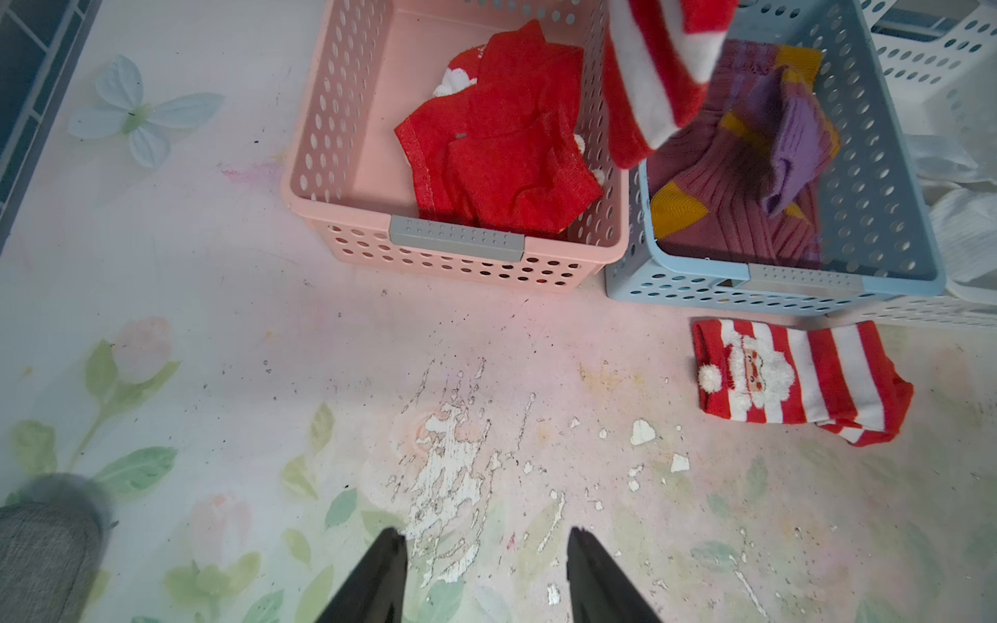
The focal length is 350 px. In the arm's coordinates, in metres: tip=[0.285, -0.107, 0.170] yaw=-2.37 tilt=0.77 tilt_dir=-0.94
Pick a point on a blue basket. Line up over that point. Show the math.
Blue basket: at (756, 283)
Spot straight below the gripper: (457, 477)
Offset right in the image ≈ 0.184 m
Offset up in the image ≈ 0.114 m
Image right, in the arm's axes = (cos(yaw), sin(yaw)) = (cos(-2.37), sin(-2.37)) = (-0.717, -0.697)
Image up, in the arm's axes = (-sin(yaw), cos(yaw)) = (0.697, -0.717)
Move = offset right × image right + offset up × image up = 0.184 × (-0.717, -0.697) + 0.114 × (0.697, -0.717) = (-0.052, -0.210) m
Target = tip + move = (0.285, -0.107) + (-0.052, -0.210) = (0.233, -0.317) m
Length of the move = √((-0.052)² + (-0.210)²) = 0.216 m
Lined up before the move (within 0.02 m)? 0.216 ≥ 0.02, so no
